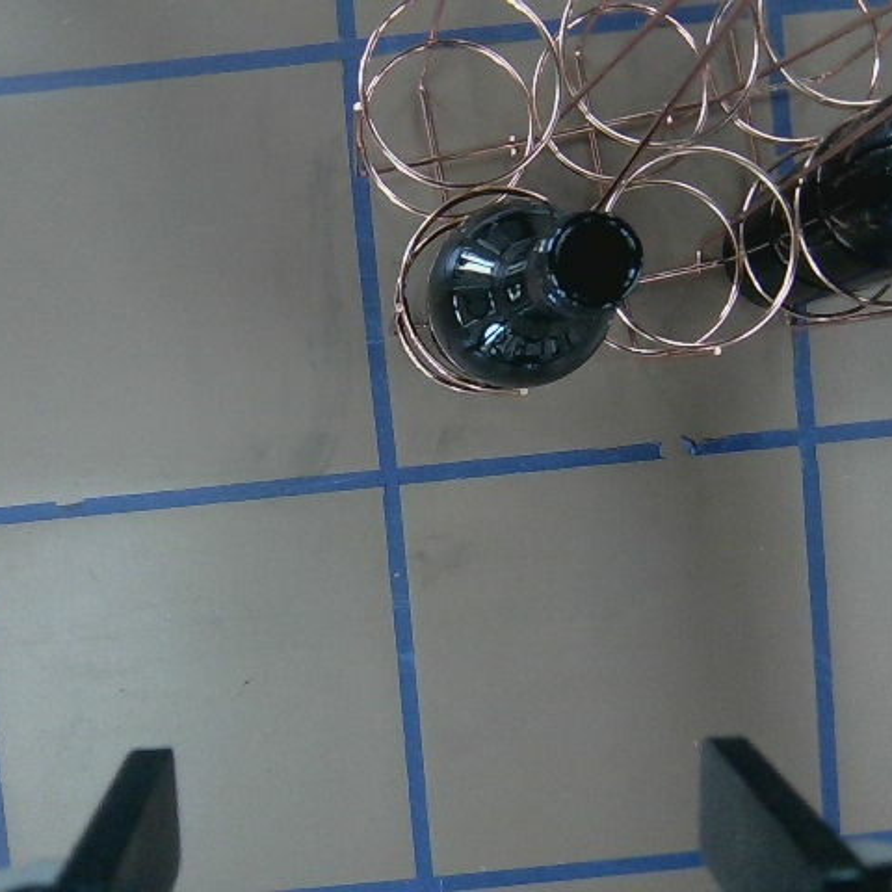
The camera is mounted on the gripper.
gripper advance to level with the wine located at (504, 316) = 15 cm
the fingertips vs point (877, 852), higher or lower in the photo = Higher
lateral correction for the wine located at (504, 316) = Right: 3 cm
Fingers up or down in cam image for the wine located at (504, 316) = Up
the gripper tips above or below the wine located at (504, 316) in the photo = Below
